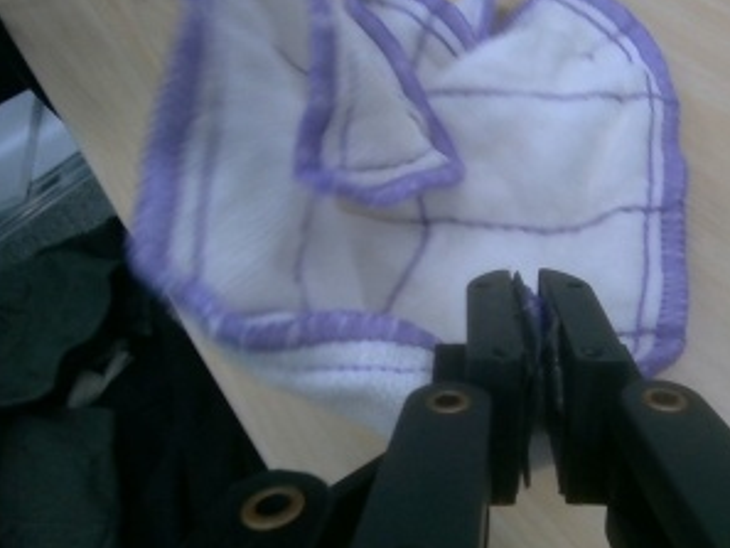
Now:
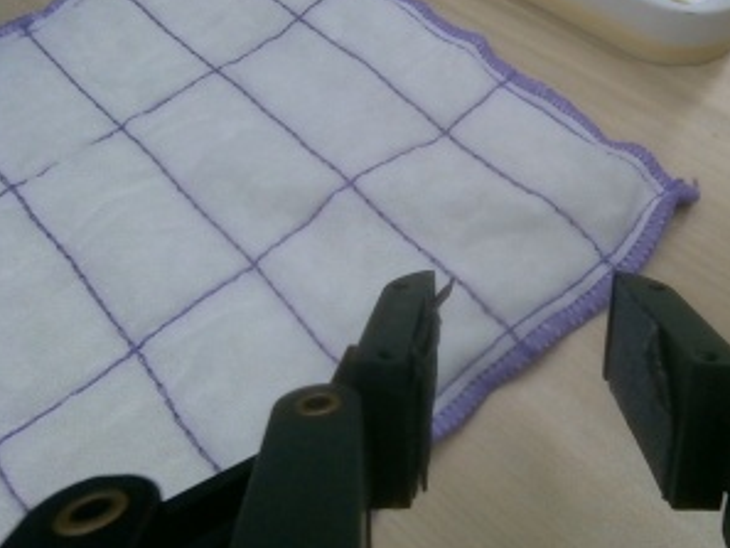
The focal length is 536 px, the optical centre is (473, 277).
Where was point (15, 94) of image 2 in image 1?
out of view
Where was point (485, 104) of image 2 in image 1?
out of view
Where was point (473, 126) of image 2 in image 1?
out of view
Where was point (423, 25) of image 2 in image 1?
out of view
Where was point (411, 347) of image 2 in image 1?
on the gripper
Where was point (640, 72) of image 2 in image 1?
out of view
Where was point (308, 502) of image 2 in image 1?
on the gripper
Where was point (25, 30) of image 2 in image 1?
out of view
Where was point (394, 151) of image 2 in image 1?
out of view
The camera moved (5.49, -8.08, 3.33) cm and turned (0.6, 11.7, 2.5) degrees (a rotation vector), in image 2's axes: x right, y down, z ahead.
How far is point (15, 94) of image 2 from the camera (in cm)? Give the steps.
Match in image 1: out of view, so can't triangulate
Depth ≈ 22.6 cm
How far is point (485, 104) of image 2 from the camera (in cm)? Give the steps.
Match in image 1: out of view, so can't triangulate
Depth ≈ 21.6 cm
